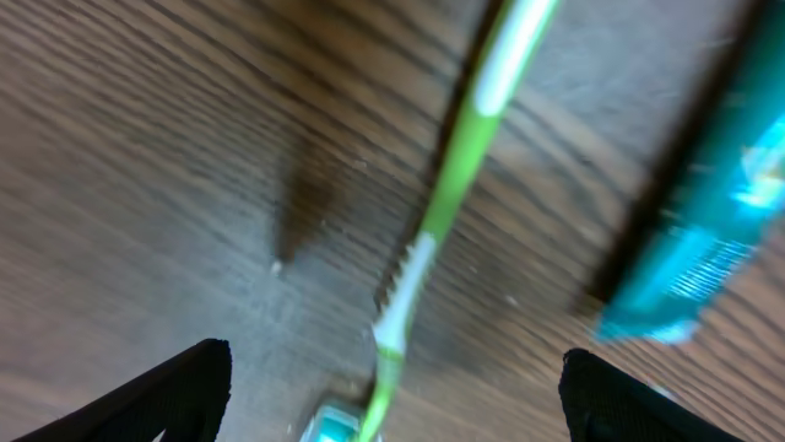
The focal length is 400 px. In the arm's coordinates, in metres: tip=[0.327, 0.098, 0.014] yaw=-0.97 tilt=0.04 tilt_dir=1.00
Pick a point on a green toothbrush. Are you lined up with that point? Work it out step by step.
Green toothbrush: at (460, 172)
Where the gripper would land: (391, 323)
Error right in the image ≈ 0.015 m
Error up in the image ≈ 0.043 m
Image right, in the arm's axes = (cos(yaw), sin(yaw)) = (cos(-0.97), sin(-0.97)) = (0.565, -0.825)
Image up, in the arm's axes = (-sin(yaw), cos(yaw)) = (0.825, 0.565)
Move = error right · image right + error up · image up = 0.015 · (0.565, -0.825) + 0.043 · (0.825, 0.565) = (0.044, 0.012) m
New position = tip + move = (0.327, 0.098) + (0.044, 0.012) = (0.371, 0.110) m
Length of the move = √(0.044² + 0.012²) = 0.046 m
Lined up (within 0.02 m)? 0.046 ≥ 0.02, so no
